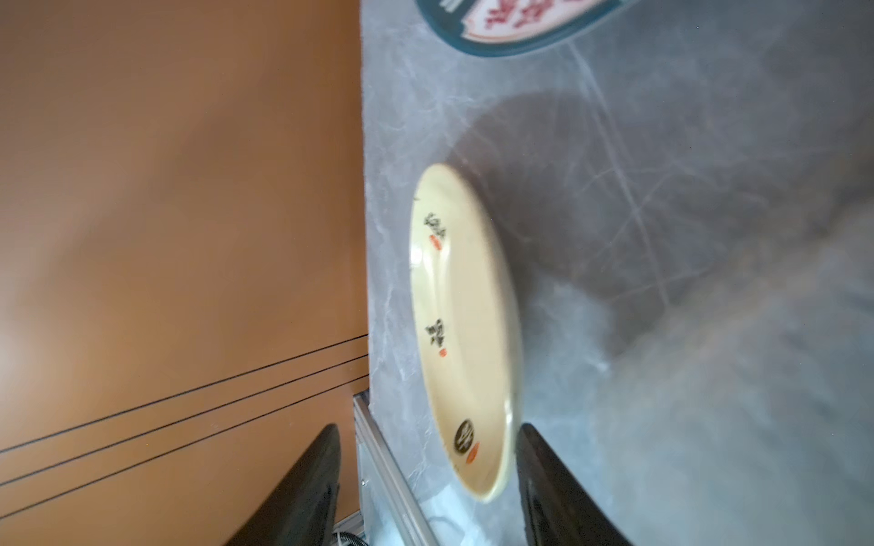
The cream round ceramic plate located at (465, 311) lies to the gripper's right.
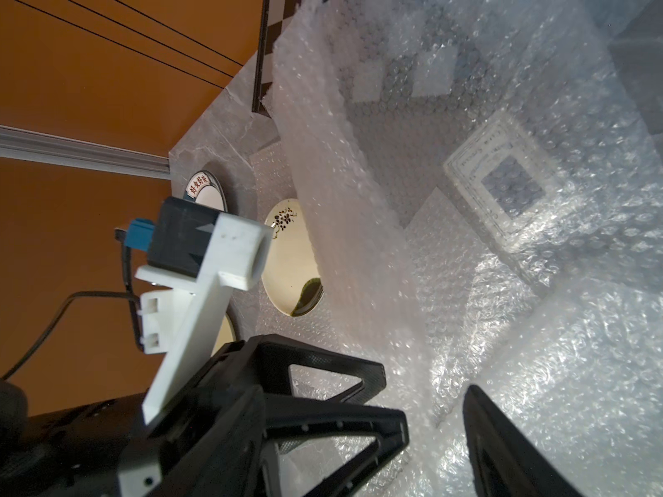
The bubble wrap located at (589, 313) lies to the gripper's right.
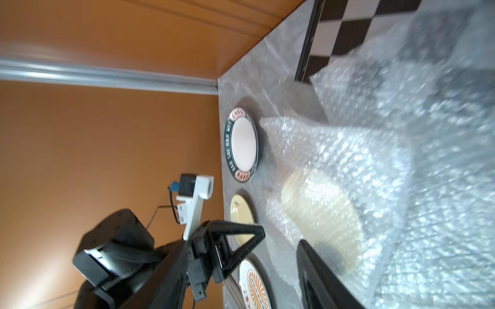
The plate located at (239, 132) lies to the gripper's left.
